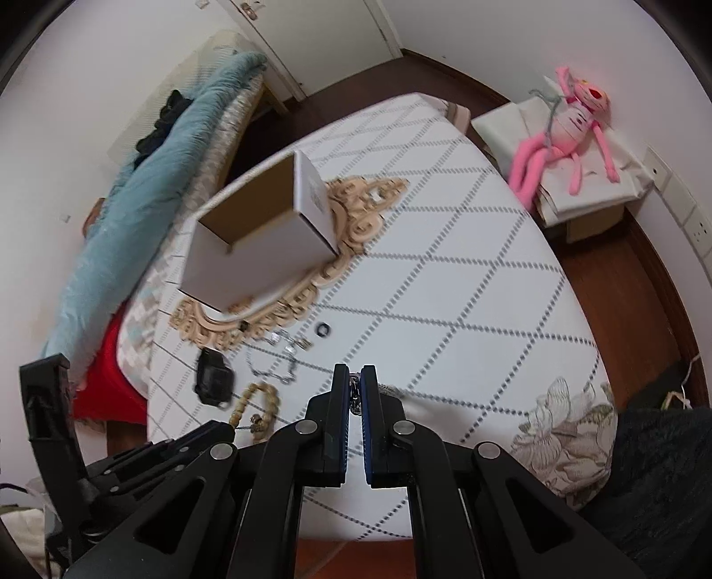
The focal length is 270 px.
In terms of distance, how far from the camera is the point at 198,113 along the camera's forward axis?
747mm

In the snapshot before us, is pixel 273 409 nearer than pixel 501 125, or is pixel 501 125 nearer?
pixel 273 409

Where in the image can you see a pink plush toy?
(565, 129)

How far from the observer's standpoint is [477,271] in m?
0.206

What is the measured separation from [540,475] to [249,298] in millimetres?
332

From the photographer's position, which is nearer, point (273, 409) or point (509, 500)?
point (509, 500)

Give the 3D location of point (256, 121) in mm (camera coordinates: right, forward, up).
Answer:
(-793, 1778, 1471)

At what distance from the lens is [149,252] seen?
0.465 metres

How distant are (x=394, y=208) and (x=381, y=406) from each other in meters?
0.226

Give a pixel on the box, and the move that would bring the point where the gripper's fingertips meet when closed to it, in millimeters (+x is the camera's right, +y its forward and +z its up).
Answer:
(263,235), offset (-82, 100, 96)

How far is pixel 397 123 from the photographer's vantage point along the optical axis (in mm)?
334

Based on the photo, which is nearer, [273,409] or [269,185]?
[273,409]

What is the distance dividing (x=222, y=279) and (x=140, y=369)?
0.298 metres

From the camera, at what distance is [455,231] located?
0.748 feet

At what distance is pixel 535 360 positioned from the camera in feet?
0.525

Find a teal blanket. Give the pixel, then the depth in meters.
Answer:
(169,177), 0.502 meters

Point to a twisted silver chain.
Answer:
[354,393]

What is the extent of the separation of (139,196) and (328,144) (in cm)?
45.5

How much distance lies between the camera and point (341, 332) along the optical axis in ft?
0.777

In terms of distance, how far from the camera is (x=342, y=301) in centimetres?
24.9

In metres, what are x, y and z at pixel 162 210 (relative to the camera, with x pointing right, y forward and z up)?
(-0.436, 0.486, 0.210)
